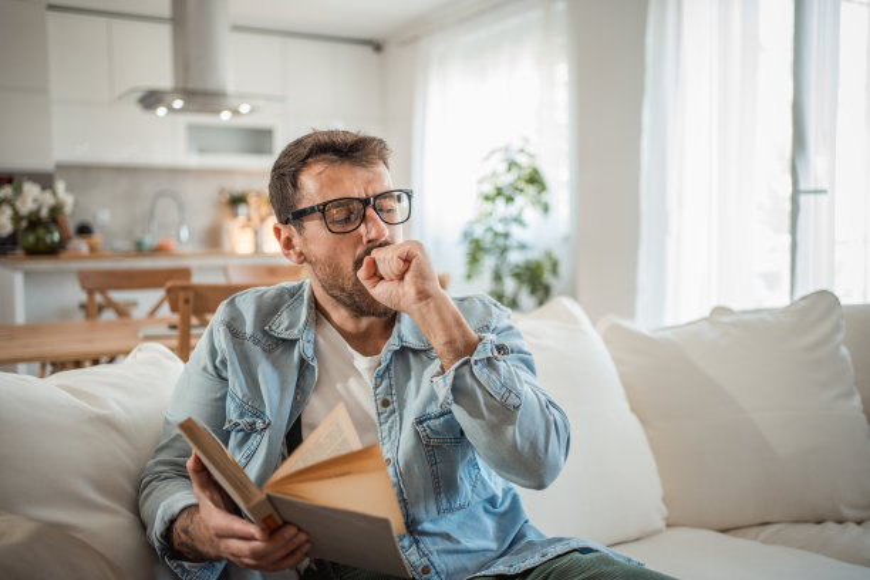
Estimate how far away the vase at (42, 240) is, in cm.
483.6
